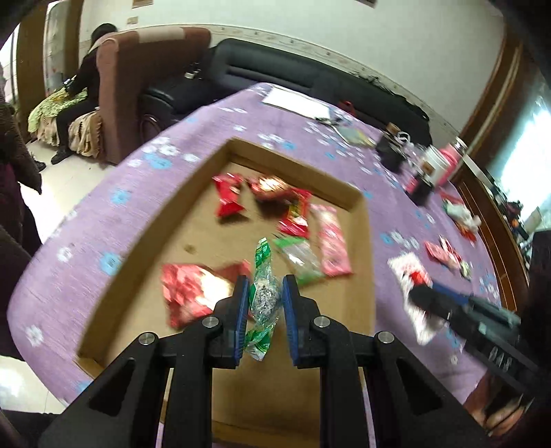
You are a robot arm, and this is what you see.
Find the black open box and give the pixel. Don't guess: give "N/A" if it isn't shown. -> N/A
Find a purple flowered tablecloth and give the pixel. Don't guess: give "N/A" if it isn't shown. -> (103, 214)
